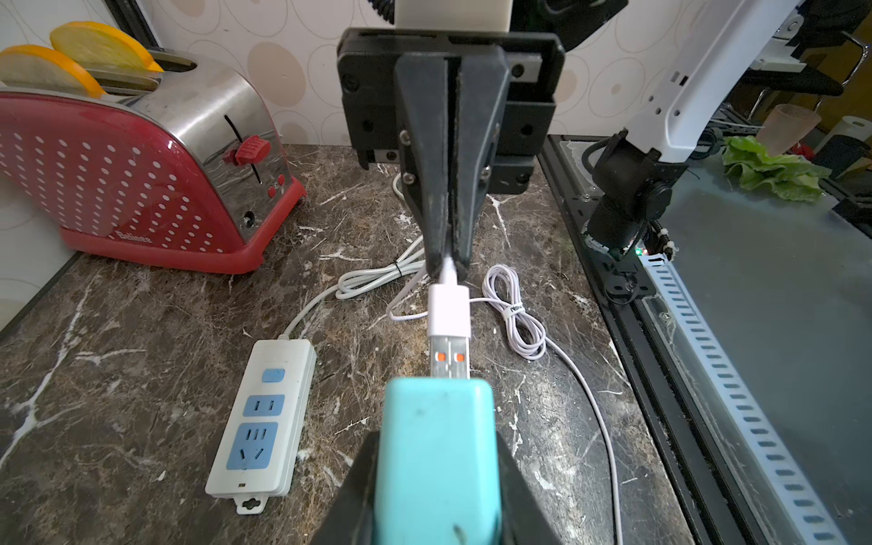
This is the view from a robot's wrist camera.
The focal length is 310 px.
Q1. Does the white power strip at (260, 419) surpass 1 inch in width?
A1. Yes

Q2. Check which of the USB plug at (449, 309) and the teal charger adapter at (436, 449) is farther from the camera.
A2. The USB plug

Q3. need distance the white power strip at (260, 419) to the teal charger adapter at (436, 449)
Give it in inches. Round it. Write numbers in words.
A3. Eleven inches

